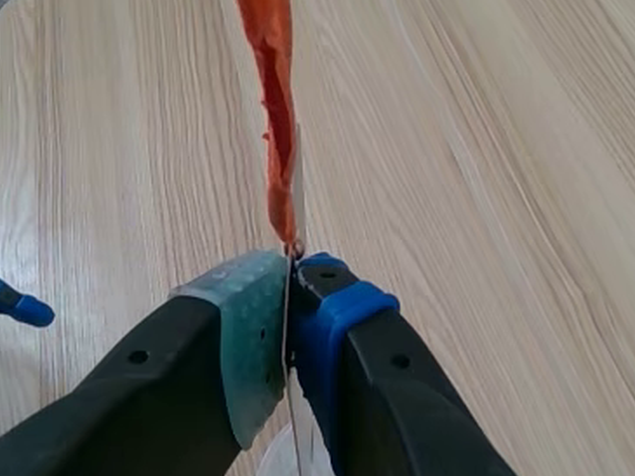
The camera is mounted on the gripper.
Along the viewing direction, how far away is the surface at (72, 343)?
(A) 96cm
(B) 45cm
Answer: (B) 45cm
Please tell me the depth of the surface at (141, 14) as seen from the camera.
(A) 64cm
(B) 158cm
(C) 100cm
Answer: (A) 64cm
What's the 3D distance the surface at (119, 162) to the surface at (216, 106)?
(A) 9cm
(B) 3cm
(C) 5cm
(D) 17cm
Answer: (A) 9cm
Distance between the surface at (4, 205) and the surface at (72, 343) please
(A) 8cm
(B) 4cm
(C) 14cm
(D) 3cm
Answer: (C) 14cm
